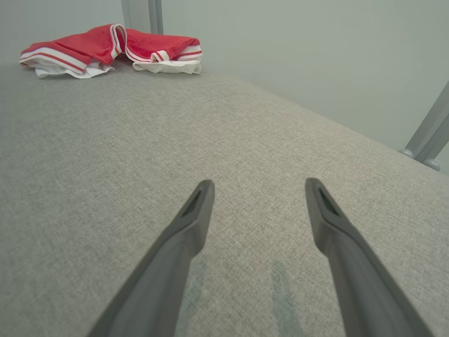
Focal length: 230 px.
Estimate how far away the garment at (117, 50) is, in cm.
29.5
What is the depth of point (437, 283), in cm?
13.7
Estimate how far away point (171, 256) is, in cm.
7.0
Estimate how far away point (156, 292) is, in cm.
6.0
